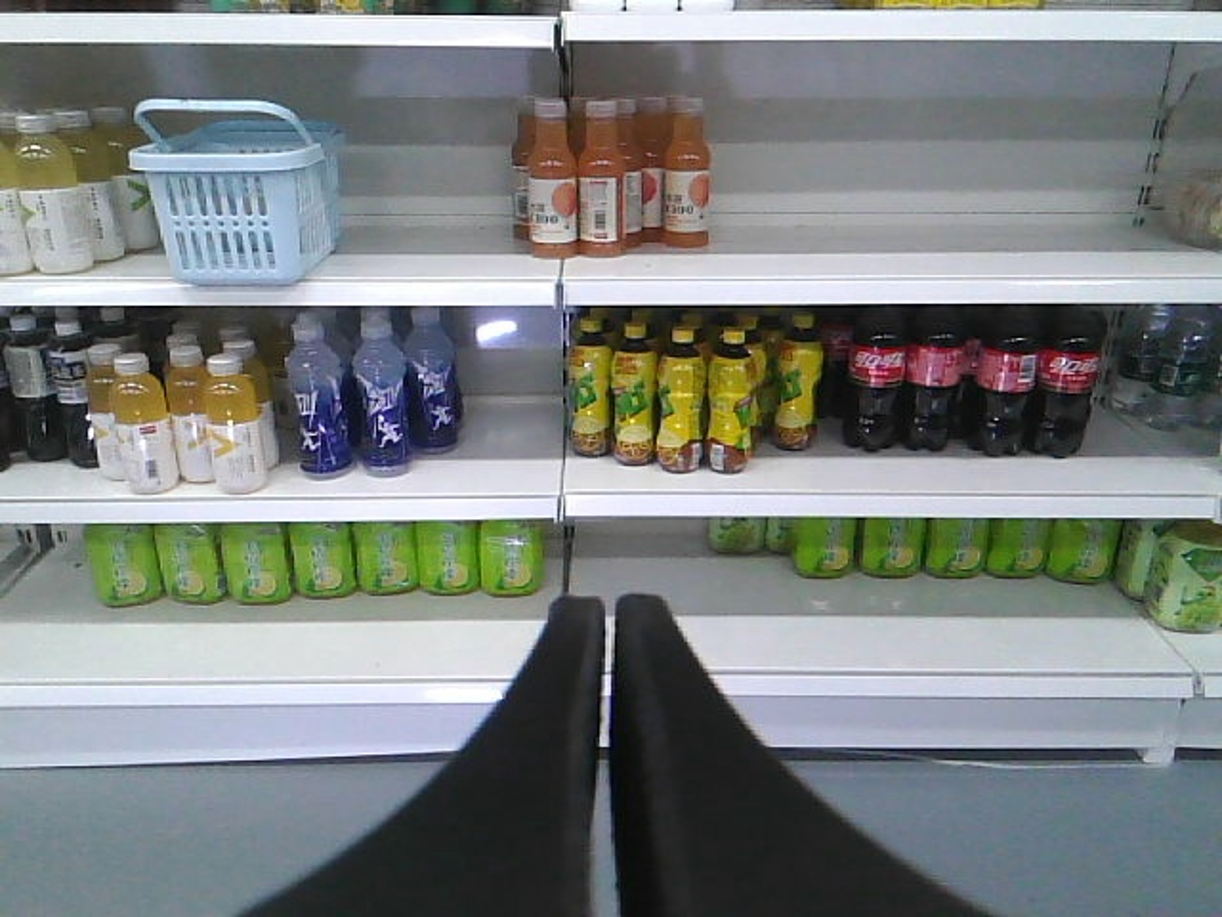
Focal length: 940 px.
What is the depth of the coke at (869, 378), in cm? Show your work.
Real size ≈ 7.5 cm
Opposite edges: (849, 377), (902, 380)
Size in the image = √((902 - 849)² + (380 - 377)²) = 53 px
Depth = focal length × real size / size in the image = 940 × 7.5 / 53 = 133.0 cm
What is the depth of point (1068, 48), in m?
1.393
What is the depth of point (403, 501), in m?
1.278
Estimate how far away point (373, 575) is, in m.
1.505
